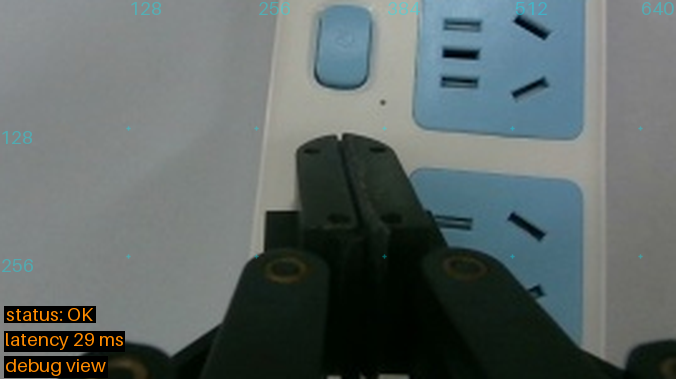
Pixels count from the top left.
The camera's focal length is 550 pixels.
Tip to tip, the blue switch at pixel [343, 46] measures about 1.9 cm.
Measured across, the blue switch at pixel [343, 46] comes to 1.2 cm.
